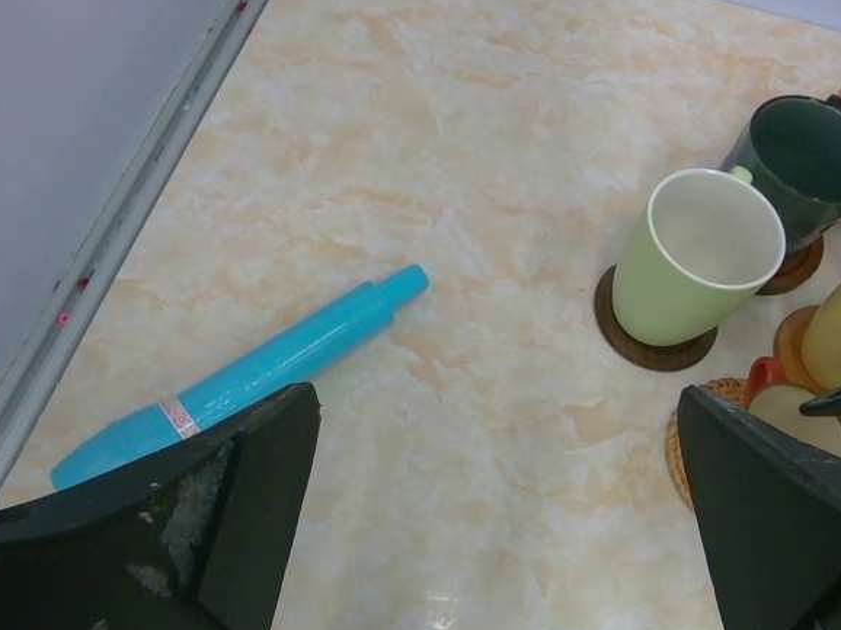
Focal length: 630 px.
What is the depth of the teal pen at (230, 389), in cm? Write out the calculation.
Real span ≈ 23.3 cm
Endpoints: (54, 487), (429, 280)
Span in pixels = √((429 - 54)² + (487 - 280)²) = 428 px
Distance = focal length × real span / span in pixels = 630 × 23.3 / 428 = 34.3 cm
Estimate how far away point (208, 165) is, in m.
0.454
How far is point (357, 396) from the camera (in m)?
0.393
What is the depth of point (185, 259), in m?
0.418
